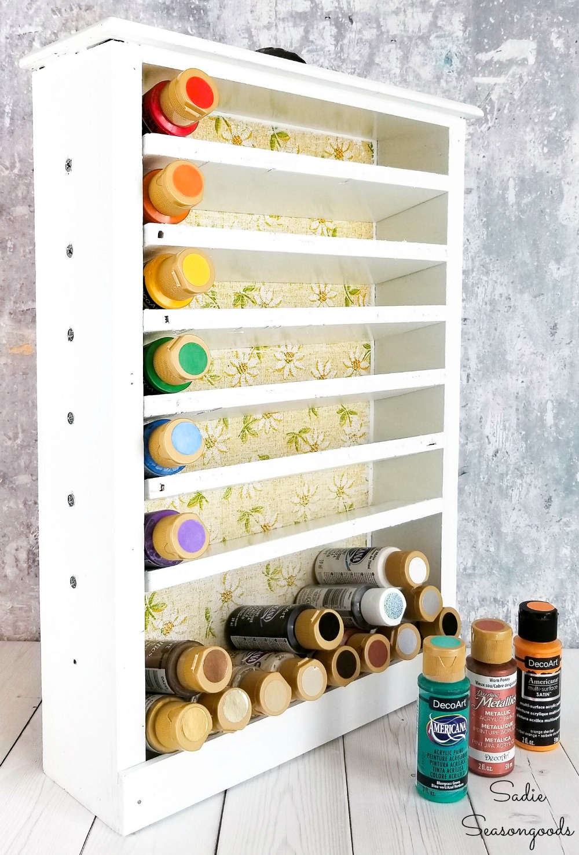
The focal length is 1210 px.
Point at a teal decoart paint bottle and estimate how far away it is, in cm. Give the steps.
Position in the image: (443, 721)
Edges: (442, 801), (445, 635)
Size in the image = √((445 - 442)² + (801 - 635)²) = 166 px
Actual size ≈ 10.8 cm
Depth = focal length · actual size / size in the image = 1210 · 10.8 / 166 = 78.7 cm
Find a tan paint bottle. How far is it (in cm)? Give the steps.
Position in the image: (289, 668)
Edges: (229, 650), (326, 686)
Size in the image = √((326 - 229)² + (686 - 650)²) = 103 px
Actual size ≈ 7.2 cm
Depth = focal length · actual size / size in the image = 1210 · 7.2 / 103 = 84.6 cm
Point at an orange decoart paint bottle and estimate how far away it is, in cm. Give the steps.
Position in the image: (538, 677)
Edges: (538, 600), (538, 749)
Size in the image = 749 - 600 = 149 px
Actual size ≈ 10.5 cm
Depth = focal length · actual size / size in the image = 1210 · 10.5 / 149 = 85.3 cm
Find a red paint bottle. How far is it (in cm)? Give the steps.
Position in the image: (492, 698)
Edges: (490, 619), (492, 776)
Size in the image = √((492 - 490)² + (776 - 619)²) = 157 px
Actual size ≈ 10.7 cm
Depth = focal length · actual size / size in the image = 1210 · 10.7 / 157 = 82.5 cm
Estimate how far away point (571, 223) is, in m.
1.036
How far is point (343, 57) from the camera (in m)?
1.018
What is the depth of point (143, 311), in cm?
74.9
